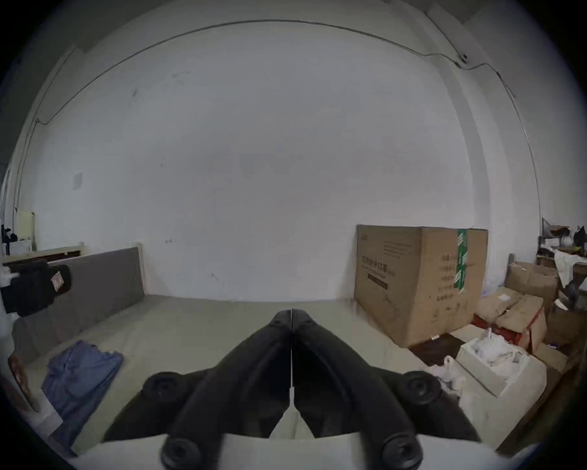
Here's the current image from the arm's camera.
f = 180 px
Checking: how far is the spot at (396, 269) from my camera right now?
(A) 15.2cm
(B) 69.9cm
(C) 32.6cm
(B) 69.9cm

Checking: how far is the spot at (222, 169) from my camera right now?
(A) 174.8cm
(B) 106.1cm
(B) 106.1cm

Checking: how far is the spot at (307, 85) from my camera right now?
(A) 106.0cm
(B) 186.6cm
(A) 106.0cm

Checking: how far is the spot at (277, 281) from my camera right now?
(A) 111.9cm
(B) 239.6cm
(A) 111.9cm

Checking: how far is the spot at (273, 275) from my camera right now?
(A) 111.6cm
(B) 54.9cm
(A) 111.6cm

Checking: how far is the spot at (403, 323) from my camera right now?
(A) 119.4cm
(B) 30.2cm
(C) 237.5cm
(D) 60.1cm
(D) 60.1cm

How far is the spot at (181, 251) from where the picture was taken?
(A) 275.4cm
(B) 171.2cm
(C) 106.5cm
(D) 442.9cm
(C) 106.5cm

